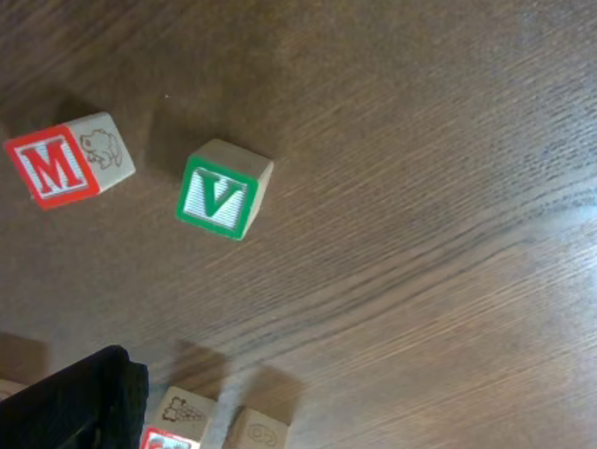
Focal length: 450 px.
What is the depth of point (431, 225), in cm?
21.8
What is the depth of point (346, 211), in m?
0.217
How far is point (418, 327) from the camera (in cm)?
24.1
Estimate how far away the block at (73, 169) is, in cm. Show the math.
Actual size ≈ 3.0 cm
Opposite edges: (60, 126), (82, 199)
Size in pixels = √((82 - 60)² + (199 - 126)²) = 76 px
Depth = focal length × actual size / size in pixels = 450 × 3.0 / 76 = 17.8 cm
